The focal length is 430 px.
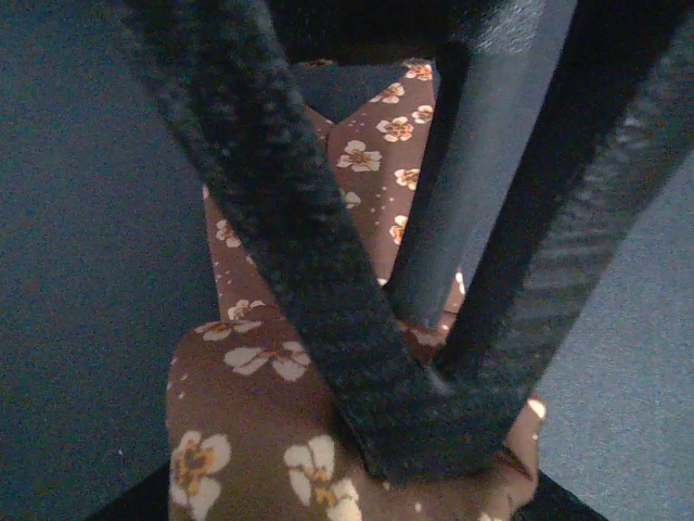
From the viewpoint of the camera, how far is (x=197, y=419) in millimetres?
52

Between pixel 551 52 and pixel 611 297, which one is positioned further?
pixel 551 52

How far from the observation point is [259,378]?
0.056 metres

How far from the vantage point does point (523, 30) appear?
6.9 centimetres

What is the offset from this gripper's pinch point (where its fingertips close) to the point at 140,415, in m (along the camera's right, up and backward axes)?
(-0.052, -0.004, -0.009)

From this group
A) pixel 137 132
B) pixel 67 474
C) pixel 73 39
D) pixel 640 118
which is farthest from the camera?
pixel 73 39

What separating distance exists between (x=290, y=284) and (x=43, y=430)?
0.332 ft

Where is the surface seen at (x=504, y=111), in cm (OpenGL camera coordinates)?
(2.7, 2.6, -7.2)

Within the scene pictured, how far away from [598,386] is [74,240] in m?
0.149

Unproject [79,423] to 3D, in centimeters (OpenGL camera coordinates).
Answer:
(-6.6, -3.9, -10.4)

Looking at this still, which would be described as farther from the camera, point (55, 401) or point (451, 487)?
point (55, 401)

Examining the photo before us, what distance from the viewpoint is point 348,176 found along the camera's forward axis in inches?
4.97

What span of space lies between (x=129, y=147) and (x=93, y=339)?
6.5 centimetres

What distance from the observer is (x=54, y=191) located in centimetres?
13.4

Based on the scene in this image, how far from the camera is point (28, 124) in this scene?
0.146m

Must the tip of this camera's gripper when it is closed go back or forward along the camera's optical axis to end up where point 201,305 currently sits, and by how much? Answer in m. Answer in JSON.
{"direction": "forward", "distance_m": 0.020}

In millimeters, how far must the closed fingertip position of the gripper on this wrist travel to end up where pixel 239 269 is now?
47

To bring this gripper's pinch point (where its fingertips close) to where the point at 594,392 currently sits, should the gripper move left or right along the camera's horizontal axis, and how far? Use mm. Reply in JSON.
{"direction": "right", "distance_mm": 59}

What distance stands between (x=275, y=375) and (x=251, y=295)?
2.23 inches

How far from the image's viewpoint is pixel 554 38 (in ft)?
0.503

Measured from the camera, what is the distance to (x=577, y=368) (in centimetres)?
10.5

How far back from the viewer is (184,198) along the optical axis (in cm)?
13.1

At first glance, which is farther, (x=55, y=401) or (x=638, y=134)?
(x=55, y=401)

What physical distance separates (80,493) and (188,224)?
0.239 feet

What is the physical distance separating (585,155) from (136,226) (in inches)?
4.85

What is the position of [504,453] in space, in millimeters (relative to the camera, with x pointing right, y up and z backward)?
(22, -27, -60)

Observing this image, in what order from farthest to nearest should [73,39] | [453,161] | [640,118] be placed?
[73,39], [453,161], [640,118]
